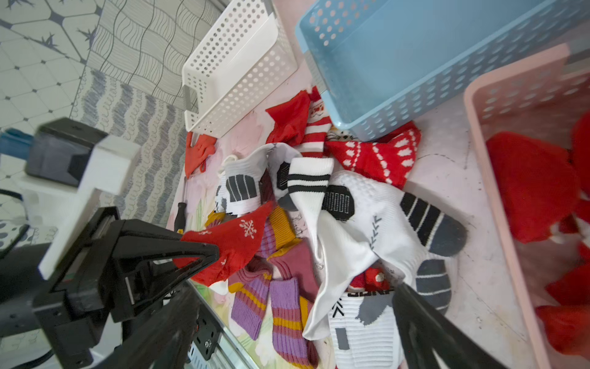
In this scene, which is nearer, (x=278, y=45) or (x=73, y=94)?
(x=278, y=45)

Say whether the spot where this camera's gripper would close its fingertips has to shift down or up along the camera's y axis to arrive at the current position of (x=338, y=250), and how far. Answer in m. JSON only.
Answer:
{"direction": "down", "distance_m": 0.032}

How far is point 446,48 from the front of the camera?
0.884ft

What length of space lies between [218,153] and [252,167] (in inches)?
10.03

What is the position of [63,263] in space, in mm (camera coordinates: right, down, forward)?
(-154, 52, 139)

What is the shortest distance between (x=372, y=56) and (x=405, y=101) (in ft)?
0.464

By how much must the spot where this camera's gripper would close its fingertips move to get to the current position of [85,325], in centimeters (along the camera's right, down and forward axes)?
(-13.1, 3.5, 3.5)

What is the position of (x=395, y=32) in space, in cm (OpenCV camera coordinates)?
(15.7, -20.9, 31.3)

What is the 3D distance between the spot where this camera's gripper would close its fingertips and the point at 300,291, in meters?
0.263

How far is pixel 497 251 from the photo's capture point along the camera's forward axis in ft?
0.709

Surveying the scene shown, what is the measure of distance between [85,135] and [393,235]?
0.897ft

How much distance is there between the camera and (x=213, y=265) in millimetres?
208

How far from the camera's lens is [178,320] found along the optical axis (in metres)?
0.081

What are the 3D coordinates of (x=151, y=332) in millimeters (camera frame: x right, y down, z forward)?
(-46, 47, 68)

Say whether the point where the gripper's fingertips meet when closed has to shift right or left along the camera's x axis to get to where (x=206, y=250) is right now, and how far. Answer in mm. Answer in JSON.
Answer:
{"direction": "left", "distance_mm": 82}

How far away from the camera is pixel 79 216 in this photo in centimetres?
13.2

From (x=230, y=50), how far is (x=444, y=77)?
51.4 centimetres

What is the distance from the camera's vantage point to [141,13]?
0.523 metres

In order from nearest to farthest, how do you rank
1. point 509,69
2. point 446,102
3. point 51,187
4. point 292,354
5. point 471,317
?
point 51,187, point 509,69, point 471,317, point 446,102, point 292,354

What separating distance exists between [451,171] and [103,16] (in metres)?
0.748

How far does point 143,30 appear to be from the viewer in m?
0.533

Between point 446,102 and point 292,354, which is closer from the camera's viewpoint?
point 446,102

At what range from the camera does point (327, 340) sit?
30.2cm

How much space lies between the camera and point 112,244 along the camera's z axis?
0.157m

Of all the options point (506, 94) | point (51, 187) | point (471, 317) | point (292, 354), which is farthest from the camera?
point (292, 354)

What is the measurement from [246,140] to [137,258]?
0.353 metres

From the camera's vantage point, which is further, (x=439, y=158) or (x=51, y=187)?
(x=439, y=158)
